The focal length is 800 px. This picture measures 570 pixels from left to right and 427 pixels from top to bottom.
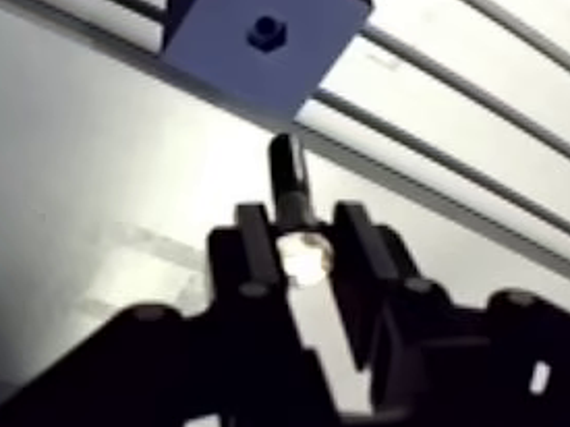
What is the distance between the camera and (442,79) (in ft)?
1.551

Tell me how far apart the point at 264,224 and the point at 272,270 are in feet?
0.067

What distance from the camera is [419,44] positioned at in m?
0.451

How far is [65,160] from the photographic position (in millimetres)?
476

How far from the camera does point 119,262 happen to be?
0.535m

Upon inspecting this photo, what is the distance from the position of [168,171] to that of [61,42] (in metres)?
0.108

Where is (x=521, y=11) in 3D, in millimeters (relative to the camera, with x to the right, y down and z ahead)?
(140, -114, 440)

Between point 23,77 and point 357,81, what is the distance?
195 millimetres

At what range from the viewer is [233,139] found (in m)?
0.476

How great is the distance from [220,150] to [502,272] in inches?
9.28

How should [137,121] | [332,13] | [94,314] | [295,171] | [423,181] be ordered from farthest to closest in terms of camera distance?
1. [94,314]
2. [423,181]
3. [137,121]
4. [332,13]
5. [295,171]

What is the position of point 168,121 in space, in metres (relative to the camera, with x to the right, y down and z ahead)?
(-0.068, -0.054, 0.462)

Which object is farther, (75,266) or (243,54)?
(75,266)

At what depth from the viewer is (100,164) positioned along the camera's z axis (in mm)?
480

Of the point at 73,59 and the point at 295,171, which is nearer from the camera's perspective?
the point at 295,171

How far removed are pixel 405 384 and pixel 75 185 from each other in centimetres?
39.4

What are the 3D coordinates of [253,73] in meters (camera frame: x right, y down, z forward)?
(-0.015, -0.067, 0.377)

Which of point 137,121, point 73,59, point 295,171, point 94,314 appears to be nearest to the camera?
point 295,171

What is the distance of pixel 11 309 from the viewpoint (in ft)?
1.843

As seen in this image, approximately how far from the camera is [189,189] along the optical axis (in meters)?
0.499

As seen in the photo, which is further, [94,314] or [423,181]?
[94,314]

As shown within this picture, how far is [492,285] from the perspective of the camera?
57.7 centimetres
